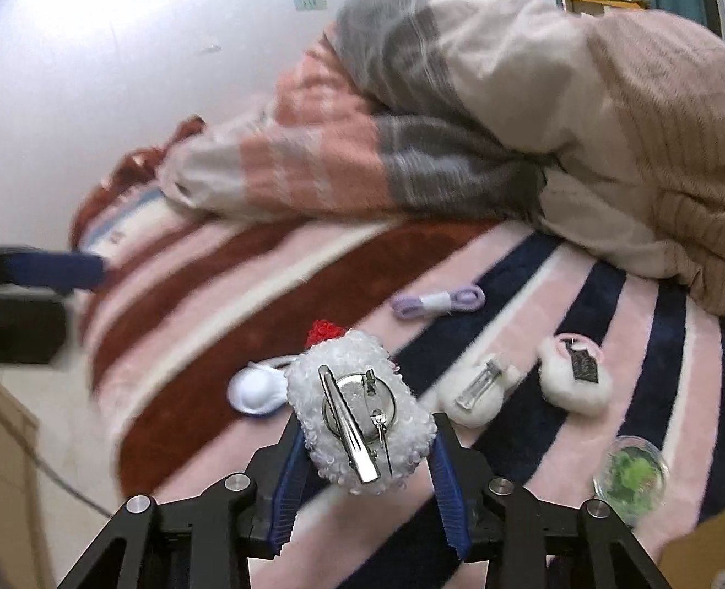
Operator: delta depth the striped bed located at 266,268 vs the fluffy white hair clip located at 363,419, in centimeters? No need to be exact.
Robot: 19
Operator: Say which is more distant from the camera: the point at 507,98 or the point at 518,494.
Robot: point at 507,98
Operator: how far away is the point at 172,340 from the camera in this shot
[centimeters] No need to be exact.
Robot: 24
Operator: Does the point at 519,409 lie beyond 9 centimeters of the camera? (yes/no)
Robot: Yes
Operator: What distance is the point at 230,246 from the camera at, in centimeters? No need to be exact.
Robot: 34
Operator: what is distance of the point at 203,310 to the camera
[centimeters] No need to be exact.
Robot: 26
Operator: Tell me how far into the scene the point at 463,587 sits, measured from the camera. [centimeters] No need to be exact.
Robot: 10
